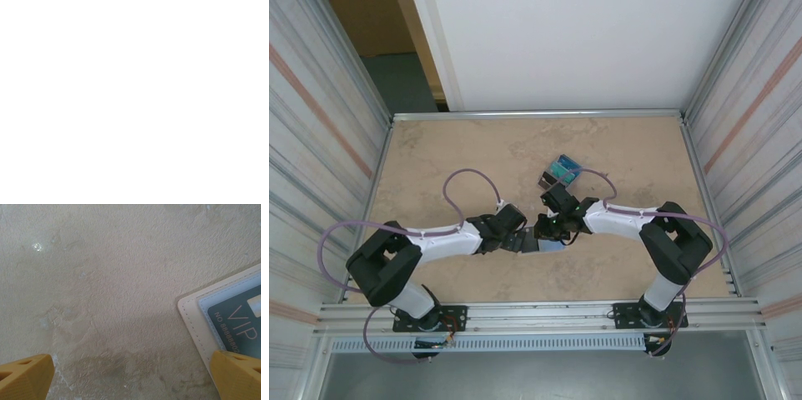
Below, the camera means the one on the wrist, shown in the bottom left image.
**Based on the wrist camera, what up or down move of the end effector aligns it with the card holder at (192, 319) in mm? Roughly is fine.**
up by 17 millimeters

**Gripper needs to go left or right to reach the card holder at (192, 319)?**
right

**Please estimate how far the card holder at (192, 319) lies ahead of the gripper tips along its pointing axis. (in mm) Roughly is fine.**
17 millimeters

